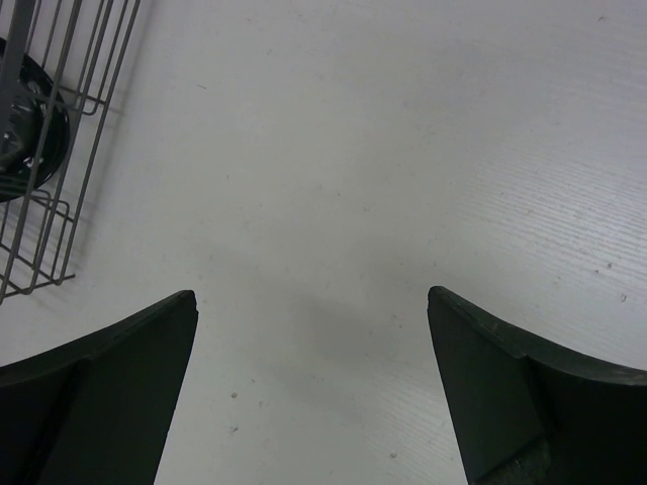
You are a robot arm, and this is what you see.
Q: Where in the image can you see a black plate?
A: (25, 130)
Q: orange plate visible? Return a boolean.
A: False
